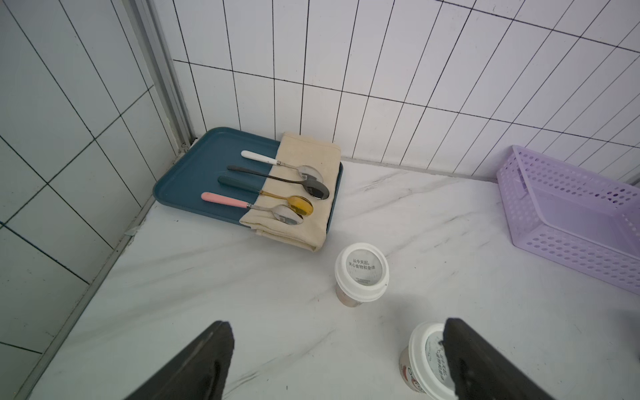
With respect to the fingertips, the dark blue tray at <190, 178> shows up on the left side of the frame.
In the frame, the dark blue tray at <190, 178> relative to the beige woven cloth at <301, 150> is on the left.
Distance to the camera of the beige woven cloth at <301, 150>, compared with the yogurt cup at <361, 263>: farther.
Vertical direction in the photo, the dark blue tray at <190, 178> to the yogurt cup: down.
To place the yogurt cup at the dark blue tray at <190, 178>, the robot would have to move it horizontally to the left in the image.
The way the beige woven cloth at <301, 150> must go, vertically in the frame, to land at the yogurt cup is down.
